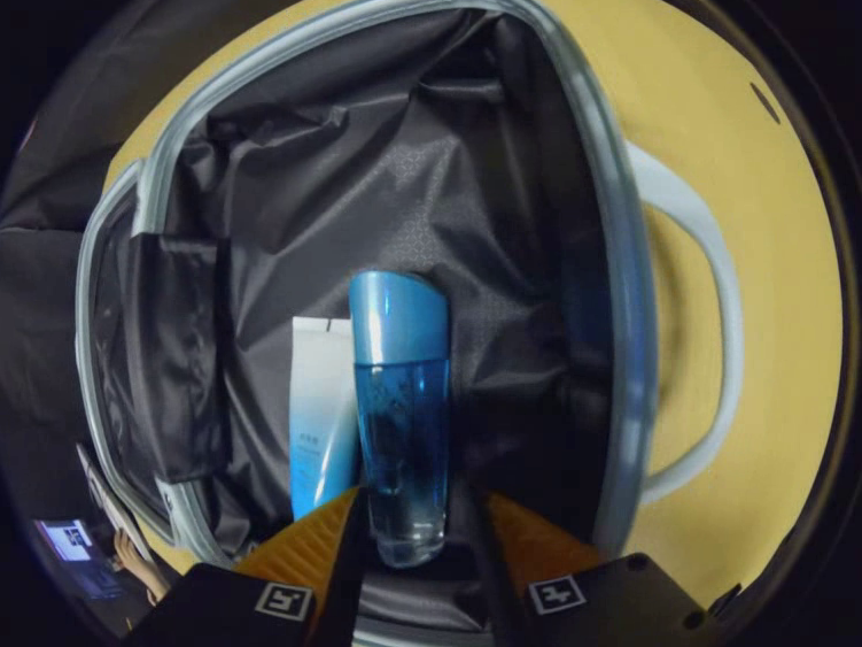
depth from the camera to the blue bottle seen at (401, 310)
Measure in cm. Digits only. 13.1
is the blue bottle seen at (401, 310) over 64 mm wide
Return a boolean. False
